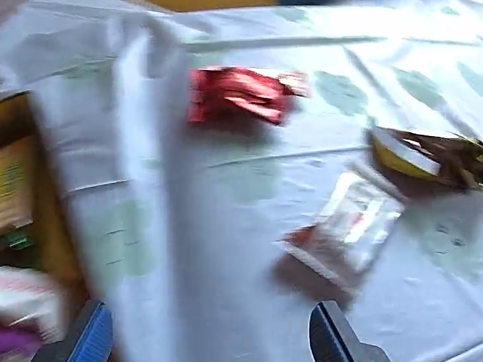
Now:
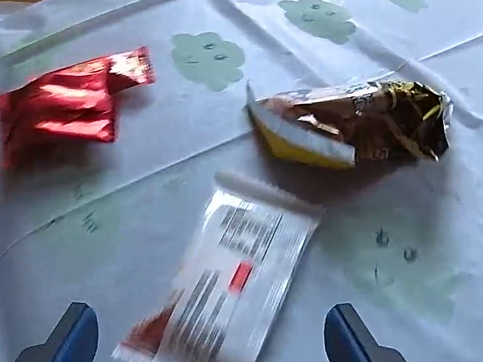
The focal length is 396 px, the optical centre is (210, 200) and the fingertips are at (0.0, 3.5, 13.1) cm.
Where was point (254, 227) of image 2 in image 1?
[368, 195]
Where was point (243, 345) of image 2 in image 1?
[359, 256]
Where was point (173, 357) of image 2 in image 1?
[314, 251]
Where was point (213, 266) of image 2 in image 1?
[342, 209]
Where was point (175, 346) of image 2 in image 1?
[316, 246]
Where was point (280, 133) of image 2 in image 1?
[391, 149]
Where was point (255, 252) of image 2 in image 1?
[369, 210]
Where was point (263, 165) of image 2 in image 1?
[376, 167]
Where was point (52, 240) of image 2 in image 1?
[227, 175]
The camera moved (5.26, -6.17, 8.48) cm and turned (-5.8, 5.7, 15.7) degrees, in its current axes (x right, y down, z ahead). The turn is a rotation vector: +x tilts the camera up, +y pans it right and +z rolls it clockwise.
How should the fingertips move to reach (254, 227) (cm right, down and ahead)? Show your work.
Same point in image 1: (368, 195)
Lens distortion: small
Without the rotation = (368, 195) rotated by (5.8, -5.7, -15.7) degrees = (314, 119)
Parallax in y = 119 - 227 = -108 px
Pixels from centre = 119 - 200 = -81 px
Depth = (focal length · move down - pixels from centre · move ahead) / parallax = (396 · (-6.17) - (-81) · 8.48) / (-108) = (-2443.32 - (-686.88)) / (-108) = -1756.44 / (-108) = 16.3 cm
Right of the camera = (x - centre x) · depth / focal length = (254 - 210) · 16.3 / 396 = 1.8 cm
Down from the camera = (y - centre y) · depth / focal length = (227 - 200) · 16.3 / 396 = 1.1 cm
From the fingertips = (right, down, depth) - fingertips = (1.8, 1.1, 16.3) - (0.0, 3.5, 13.1) = (1.8, -2.4, 3.2) cm
Between the fingers? no
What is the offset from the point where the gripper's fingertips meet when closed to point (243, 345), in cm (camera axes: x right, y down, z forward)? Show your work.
Same point in image 1: (359, 256)
Lens distortion: small
Without the rotation = (359, 256) rotated by (5.8, -5.7, -15.7) degrees = (319, 179)
Parallax in y = 179 - 345 = -166 px
Pixels from centre = 179 - 200 = -21 px
Depth = (focal length · move down - pixels from centre · move ahead) / parallax = (396 · (-6.17) - (-21) · 8.48) / (-166) = (-2443.32 - (-178.08)) / (-166) = -2265.24 / (-166) = 13.6 cm
Right of the camera ≈ 1.2 cm
Down from the camera ≈ 5.2 cm
From the fingertips = (right, down, depth) - fingertips = (1.2, 5.2, 13.6) - (0.0, 3.5, 13.1) = (1.2, 1.7, 0.5) cm
Between the fingers? no
